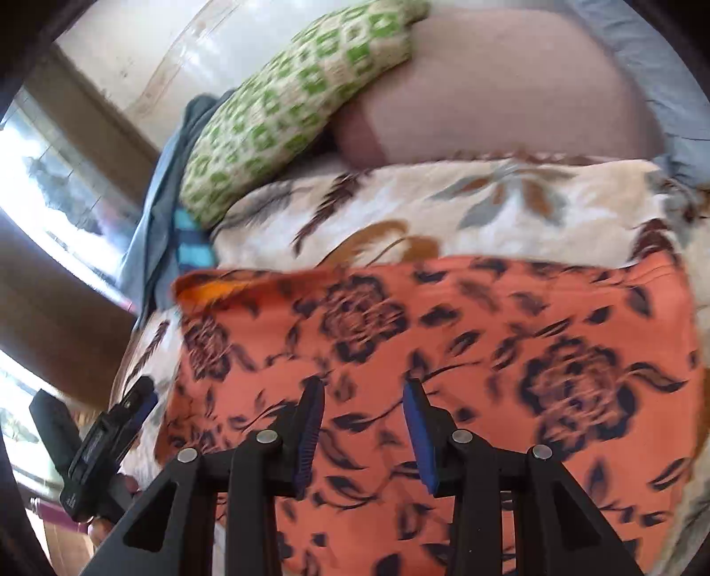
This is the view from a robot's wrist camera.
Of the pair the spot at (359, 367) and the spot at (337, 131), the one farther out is the spot at (337, 131).
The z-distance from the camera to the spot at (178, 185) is 0.414 metres.
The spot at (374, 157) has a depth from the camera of 0.388 metres.
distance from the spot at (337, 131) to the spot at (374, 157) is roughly 0.080 metres
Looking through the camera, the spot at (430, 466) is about 0.068 metres away.
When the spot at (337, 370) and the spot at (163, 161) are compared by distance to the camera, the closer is the spot at (337, 370).
